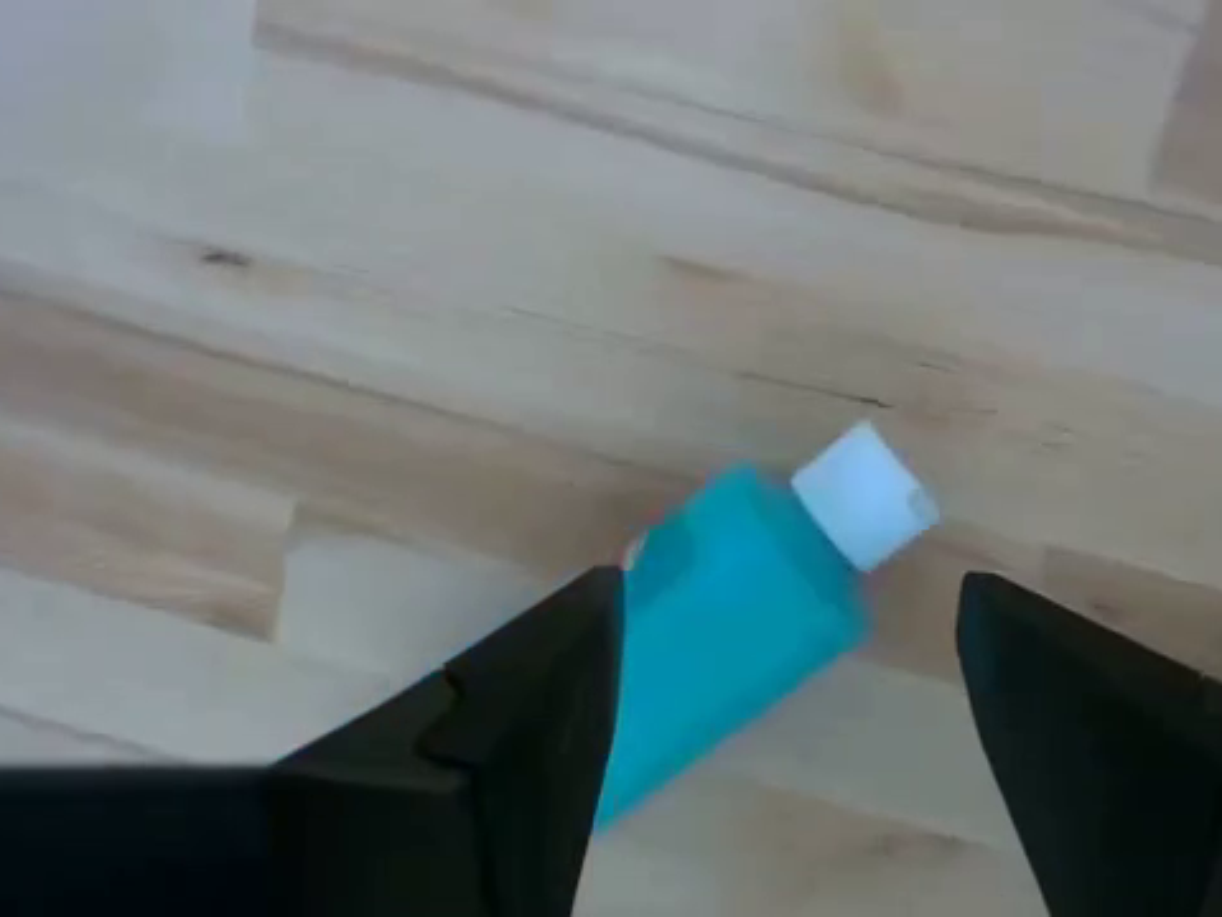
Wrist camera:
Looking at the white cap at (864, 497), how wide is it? ~1.0 inches
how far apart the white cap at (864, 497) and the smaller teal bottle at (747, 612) ~1.8 inches
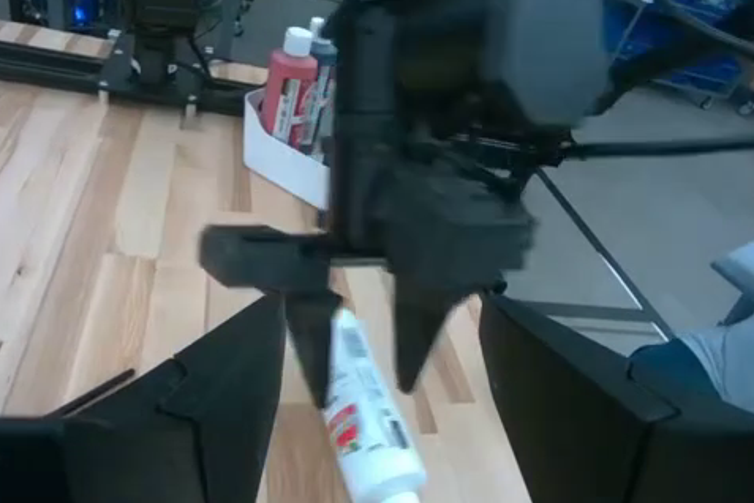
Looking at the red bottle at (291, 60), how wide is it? ~1.8 inches
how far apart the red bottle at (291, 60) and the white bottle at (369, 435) ~14.8 inches
